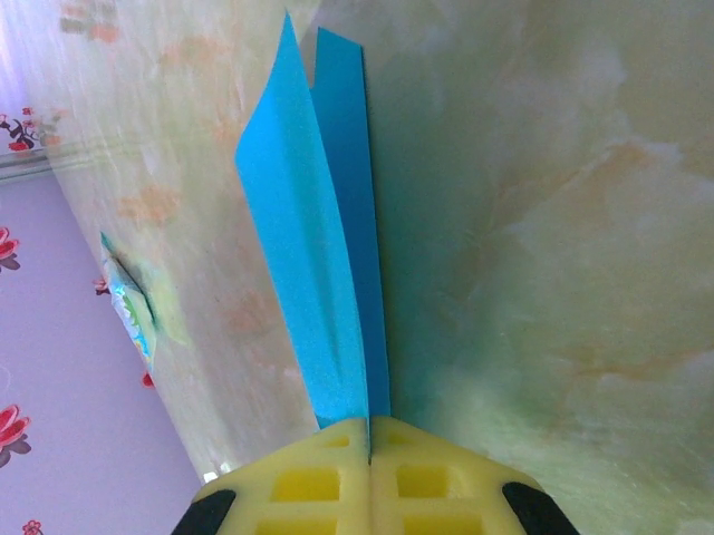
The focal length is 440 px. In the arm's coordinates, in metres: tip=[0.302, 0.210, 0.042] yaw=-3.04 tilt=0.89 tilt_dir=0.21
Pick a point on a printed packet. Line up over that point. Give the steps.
Printed packet: pixel (132, 307)
Where the gripper would land: (458, 375)
Error right in the picture ≈ -0.331 m
Error up in the picture ≈ -0.137 m, ignoring height (the point only appears above the landing spot because of the viewpoint)
Picture right, in the arm's axes = (cos(yaw), sin(yaw)) = (cos(-3.04), sin(-3.04)) = (-0.995, -0.101)
Picture up, in the arm's axes = (-sin(yaw), cos(yaw)) = (0.101, -0.995)
Move = error right × picture right + error up × picture up = -0.331 × (-0.995, -0.101) + (-0.137) × (0.101, -0.995) = (0.316, 0.170) m
New position = tip + move = (0.302, 0.210) + (0.316, 0.170) = (0.618, 0.380) m
Length of the move = √(0.316² + 0.170²) = 0.359 m
Lined up to begin with (within 0.02 m)? 0.359 ≥ 0.02, so no
